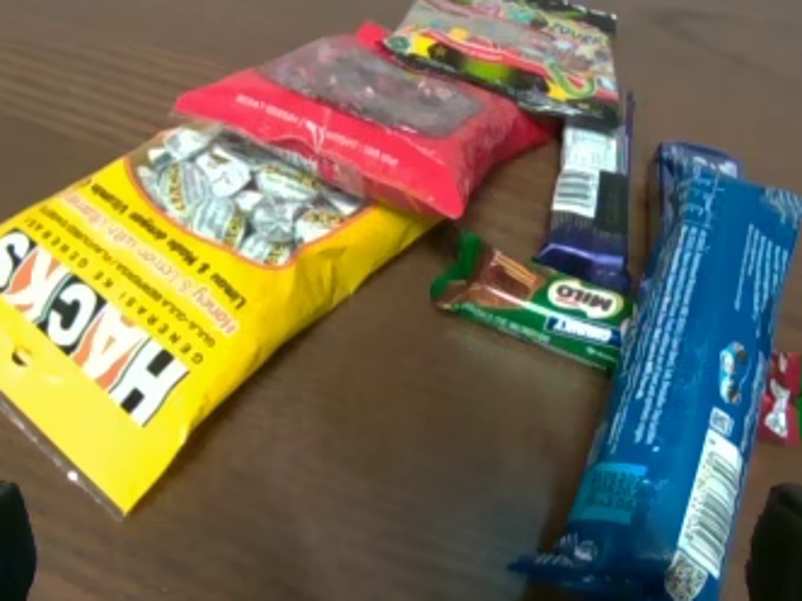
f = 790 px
Which of the two, the yellow bag at (114, 307) or the blue packet at (638, 551), is closer to the fingers of the gripper? Reply in plain English.
Of the two candidates, the yellow bag at (114, 307) and the blue packet at (638, 551), the one nearest the TCP is the blue packet.
Along the line the hand is pointing, how far ahead of the fingertips does the green Milo bar at (564, 314) lie? Roughly is fine. Reply in plain English.
The forward offset of the green Milo bar at (564, 314) from the gripper's fingertips along the gripper's pointing direction is 17 centimetres.
Camera view: the green Milo bar at (564, 314) left or right of the gripper? Reply in plain English.
Horizontally, the green Milo bar at (564, 314) is offset from the gripper to the right.
